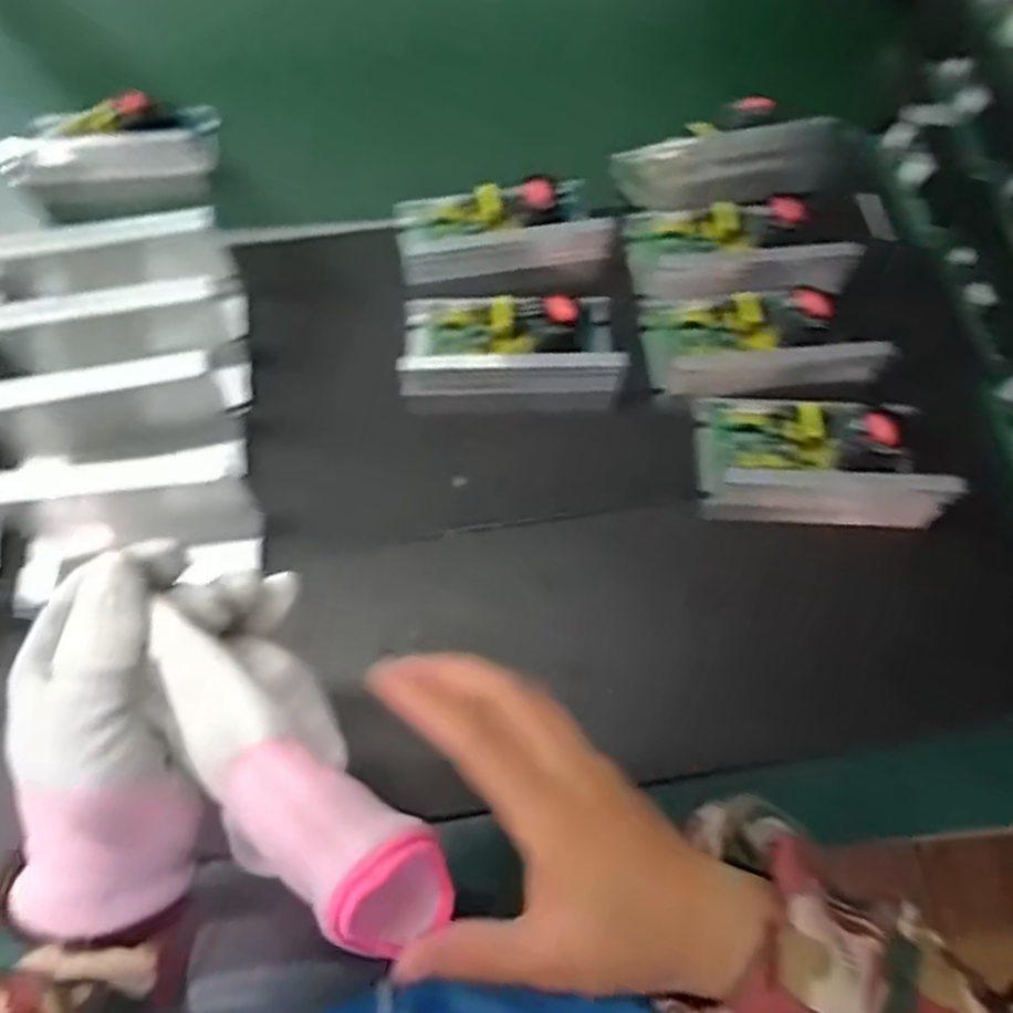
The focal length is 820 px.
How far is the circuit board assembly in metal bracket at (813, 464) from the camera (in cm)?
48.0
